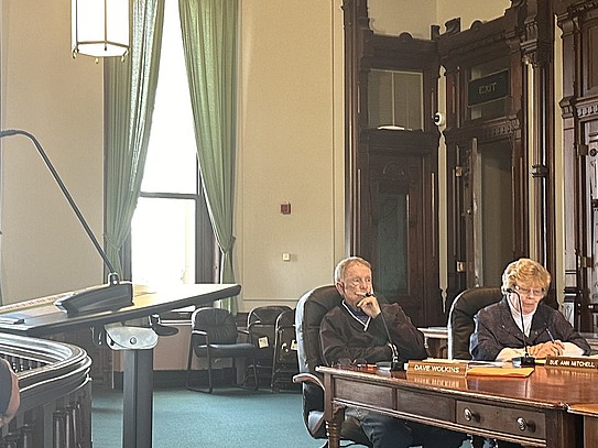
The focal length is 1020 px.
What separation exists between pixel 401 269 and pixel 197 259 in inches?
83.2

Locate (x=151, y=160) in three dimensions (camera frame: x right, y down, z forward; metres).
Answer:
(-1.52, -0.66, 10.48)

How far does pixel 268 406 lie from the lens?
8779 mm

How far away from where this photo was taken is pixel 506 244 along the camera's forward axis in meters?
9.87

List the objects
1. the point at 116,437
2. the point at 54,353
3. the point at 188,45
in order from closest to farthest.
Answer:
1. the point at 54,353
2. the point at 116,437
3. the point at 188,45

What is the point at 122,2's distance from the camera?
18.7 feet

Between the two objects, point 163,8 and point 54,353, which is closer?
point 54,353

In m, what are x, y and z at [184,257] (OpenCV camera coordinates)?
(-1.19, 0.34, 10.57)

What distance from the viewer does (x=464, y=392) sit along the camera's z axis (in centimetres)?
353

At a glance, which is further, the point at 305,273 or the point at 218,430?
the point at 305,273

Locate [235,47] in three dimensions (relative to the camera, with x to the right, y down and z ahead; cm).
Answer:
(-66, -183, 1064)

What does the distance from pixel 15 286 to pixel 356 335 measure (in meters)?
5.47

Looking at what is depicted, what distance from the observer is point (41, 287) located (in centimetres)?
979

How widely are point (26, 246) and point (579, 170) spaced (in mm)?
5083

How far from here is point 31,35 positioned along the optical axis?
32.1ft

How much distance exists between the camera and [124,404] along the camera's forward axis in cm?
235

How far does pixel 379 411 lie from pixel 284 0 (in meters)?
7.35

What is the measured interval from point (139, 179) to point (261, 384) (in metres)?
2.37

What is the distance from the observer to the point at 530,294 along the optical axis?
4874mm

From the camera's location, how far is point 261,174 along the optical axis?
10.7 m

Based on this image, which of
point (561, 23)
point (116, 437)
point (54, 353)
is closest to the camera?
point (54, 353)

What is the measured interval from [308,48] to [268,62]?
0.45 m
